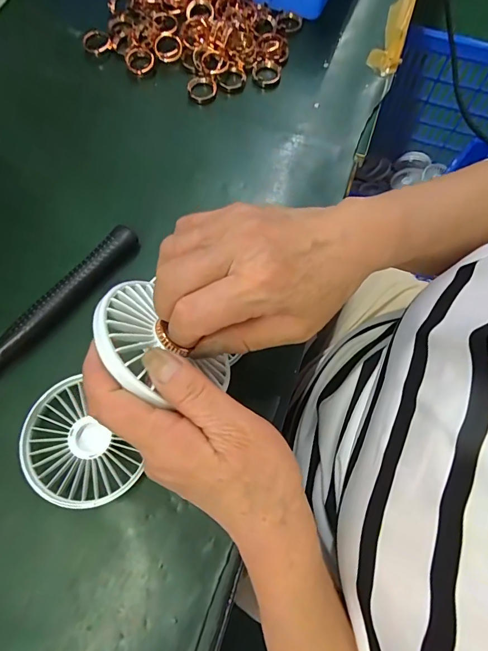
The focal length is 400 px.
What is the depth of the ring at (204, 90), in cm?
37.9
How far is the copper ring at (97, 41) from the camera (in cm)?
39.6
